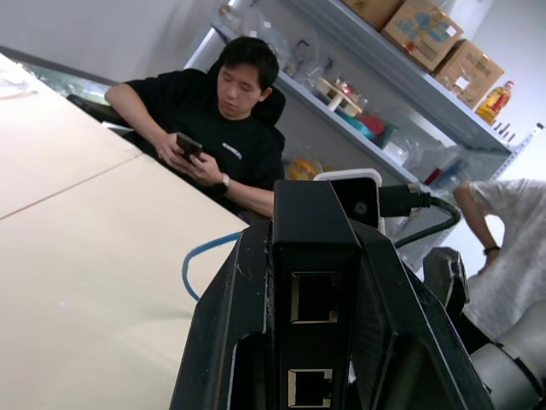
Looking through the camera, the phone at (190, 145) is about 89 cm away.
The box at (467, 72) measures 24 cm across.
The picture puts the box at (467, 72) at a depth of 147 cm.
